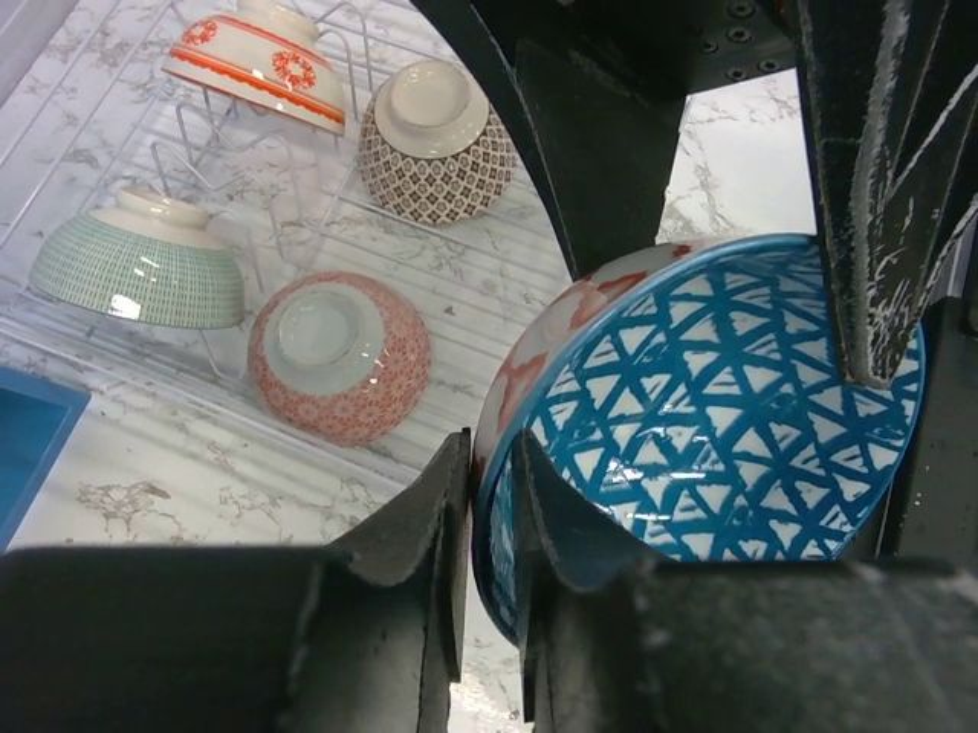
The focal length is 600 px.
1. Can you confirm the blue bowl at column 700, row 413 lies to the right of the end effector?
Yep.
